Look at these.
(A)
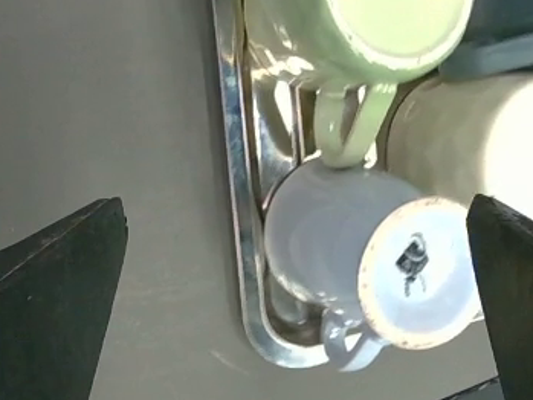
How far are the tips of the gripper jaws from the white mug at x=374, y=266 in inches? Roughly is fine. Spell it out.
four inches
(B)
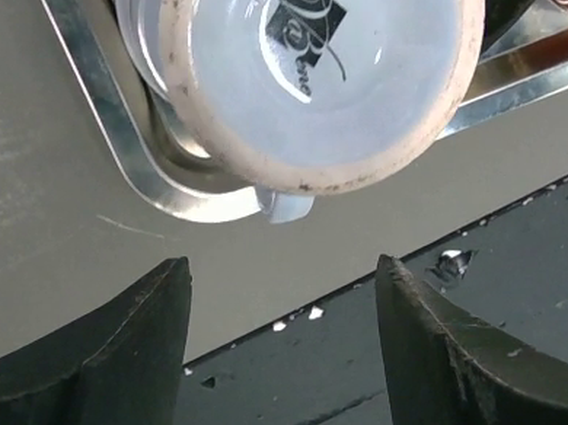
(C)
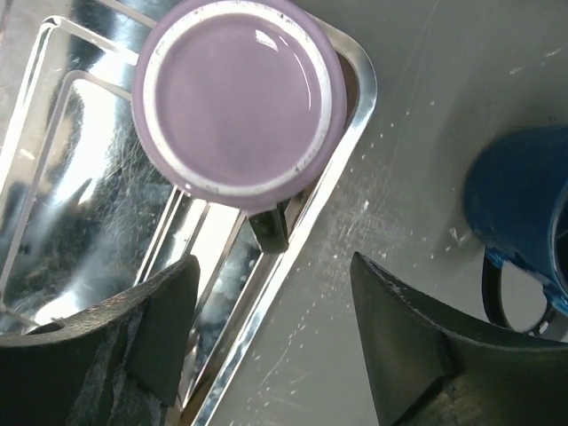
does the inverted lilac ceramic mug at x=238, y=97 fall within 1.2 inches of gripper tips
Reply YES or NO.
NO
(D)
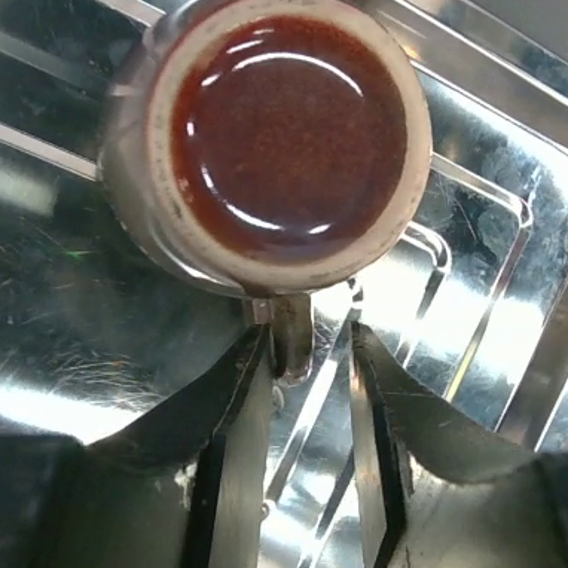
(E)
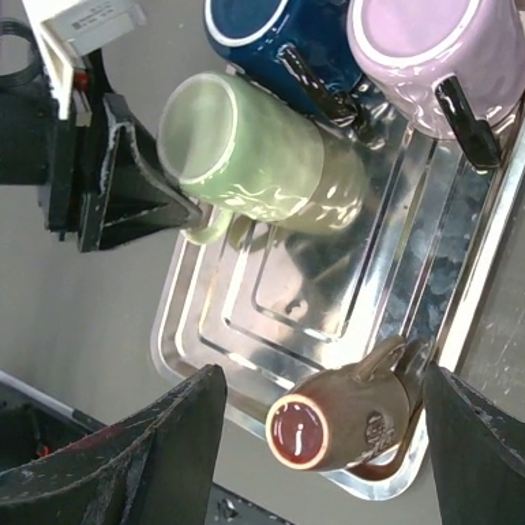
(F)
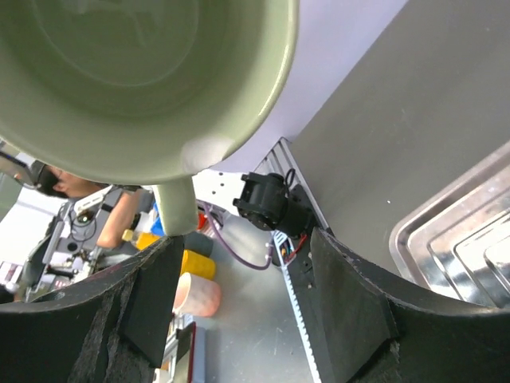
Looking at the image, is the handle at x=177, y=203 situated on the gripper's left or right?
left
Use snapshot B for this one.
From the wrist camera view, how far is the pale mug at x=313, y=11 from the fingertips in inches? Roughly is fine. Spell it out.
three inches
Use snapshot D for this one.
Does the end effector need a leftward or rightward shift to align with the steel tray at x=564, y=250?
right
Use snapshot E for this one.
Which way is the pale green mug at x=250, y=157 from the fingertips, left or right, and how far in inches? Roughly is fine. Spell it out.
left two inches
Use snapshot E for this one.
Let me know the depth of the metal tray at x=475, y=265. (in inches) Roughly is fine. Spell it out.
thirteen inches
